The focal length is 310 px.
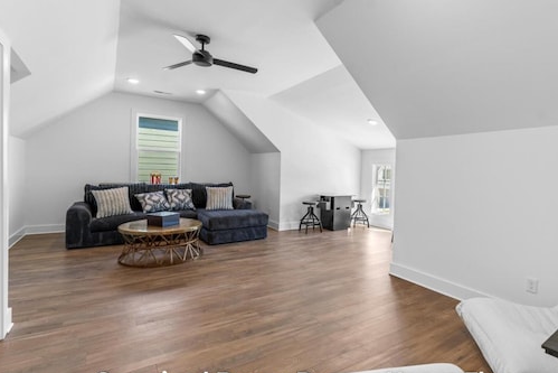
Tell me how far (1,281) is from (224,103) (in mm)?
4270

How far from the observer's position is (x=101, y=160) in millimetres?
6077

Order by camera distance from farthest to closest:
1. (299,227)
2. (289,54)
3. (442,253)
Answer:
(299,227) > (289,54) > (442,253)

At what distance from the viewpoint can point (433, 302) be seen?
2800 mm

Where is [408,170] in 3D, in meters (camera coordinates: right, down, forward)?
(1.50, -0.18, 3.40)

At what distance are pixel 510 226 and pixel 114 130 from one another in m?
6.39

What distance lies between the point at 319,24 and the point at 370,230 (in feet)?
15.7

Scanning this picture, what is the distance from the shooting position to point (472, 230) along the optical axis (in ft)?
9.07

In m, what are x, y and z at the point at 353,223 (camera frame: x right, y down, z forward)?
(1.77, 0.85, 7.03)

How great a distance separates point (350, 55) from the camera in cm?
283

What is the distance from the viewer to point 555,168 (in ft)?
7.20

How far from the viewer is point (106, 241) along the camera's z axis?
4954 millimetres

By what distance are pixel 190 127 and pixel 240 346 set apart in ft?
17.6

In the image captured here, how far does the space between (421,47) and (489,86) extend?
62 centimetres

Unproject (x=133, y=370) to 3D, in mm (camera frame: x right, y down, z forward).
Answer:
(-850, 1087, 1969)

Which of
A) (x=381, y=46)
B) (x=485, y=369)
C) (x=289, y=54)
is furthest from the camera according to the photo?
(x=289, y=54)

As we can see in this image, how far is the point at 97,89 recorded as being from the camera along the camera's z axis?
16.9 feet

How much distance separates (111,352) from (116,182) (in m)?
4.64

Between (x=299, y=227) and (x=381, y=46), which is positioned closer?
(x=381, y=46)

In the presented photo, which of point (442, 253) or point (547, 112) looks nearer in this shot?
point (547, 112)

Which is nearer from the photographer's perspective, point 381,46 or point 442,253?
point 381,46

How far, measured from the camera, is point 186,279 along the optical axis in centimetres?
351

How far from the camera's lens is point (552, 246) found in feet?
7.32
